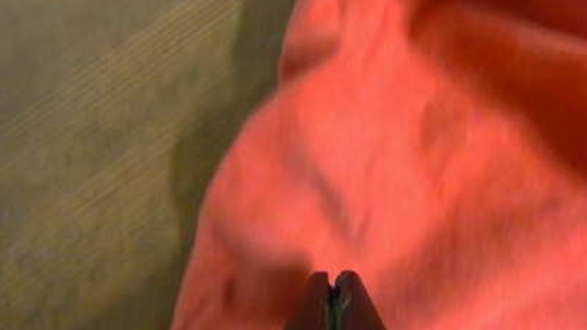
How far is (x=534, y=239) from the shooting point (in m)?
0.109

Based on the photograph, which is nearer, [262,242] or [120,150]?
[262,242]

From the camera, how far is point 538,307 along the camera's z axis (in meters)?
0.107

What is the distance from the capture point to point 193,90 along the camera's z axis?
136 millimetres

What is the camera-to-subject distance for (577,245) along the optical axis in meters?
0.107

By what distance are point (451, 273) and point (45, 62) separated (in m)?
0.130

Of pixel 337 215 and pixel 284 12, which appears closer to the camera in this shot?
pixel 337 215

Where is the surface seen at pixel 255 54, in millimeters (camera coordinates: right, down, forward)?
(-11, -32, 135)

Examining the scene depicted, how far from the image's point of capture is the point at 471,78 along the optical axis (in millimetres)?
121

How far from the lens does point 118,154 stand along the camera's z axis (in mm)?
135

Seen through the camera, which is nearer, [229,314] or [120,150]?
[229,314]

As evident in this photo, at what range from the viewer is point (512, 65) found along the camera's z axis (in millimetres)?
117

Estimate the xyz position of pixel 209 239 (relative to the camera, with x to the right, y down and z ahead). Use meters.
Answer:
(-0.020, 0.018, 0.118)

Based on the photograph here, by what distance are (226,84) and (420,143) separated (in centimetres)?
5.7

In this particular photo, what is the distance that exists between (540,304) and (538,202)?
2.4 centimetres

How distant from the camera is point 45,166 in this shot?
0.453 feet

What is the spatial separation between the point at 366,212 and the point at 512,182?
3.8 centimetres

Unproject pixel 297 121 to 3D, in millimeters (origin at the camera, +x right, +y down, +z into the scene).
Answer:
(1, -11, 113)

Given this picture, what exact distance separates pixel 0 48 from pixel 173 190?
0.073 metres

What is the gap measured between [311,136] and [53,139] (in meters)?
0.077

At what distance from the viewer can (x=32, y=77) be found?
14.5 cm
